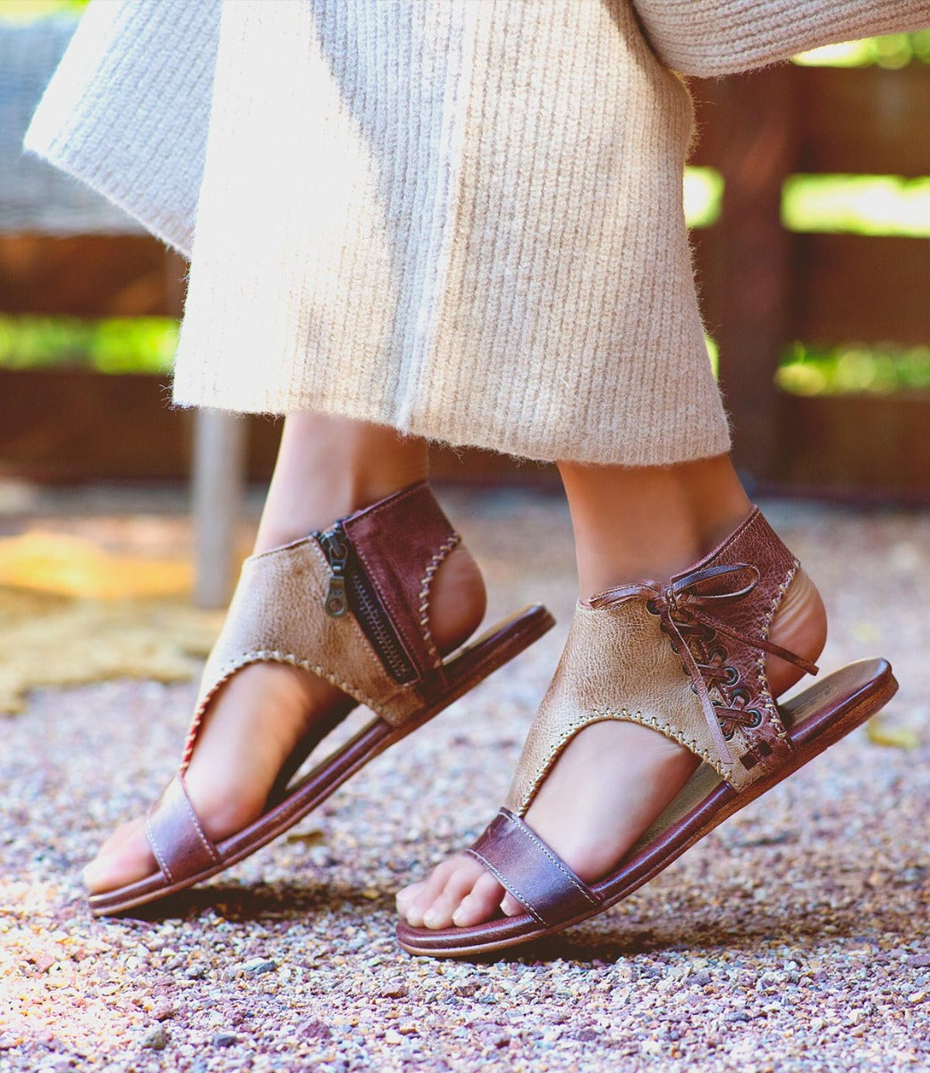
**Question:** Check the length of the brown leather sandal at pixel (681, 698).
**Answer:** I make the brown leather sandal at pixel (681, 698) about 246 millimetres.

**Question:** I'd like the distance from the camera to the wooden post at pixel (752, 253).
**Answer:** Approximately 2154 millimetres.

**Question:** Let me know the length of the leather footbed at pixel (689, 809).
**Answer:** Approximately 255 millimetres.

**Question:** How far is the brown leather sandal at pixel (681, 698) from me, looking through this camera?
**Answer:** That's 864 millimetres.

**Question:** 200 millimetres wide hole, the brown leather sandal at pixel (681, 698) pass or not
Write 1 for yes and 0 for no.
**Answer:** 1

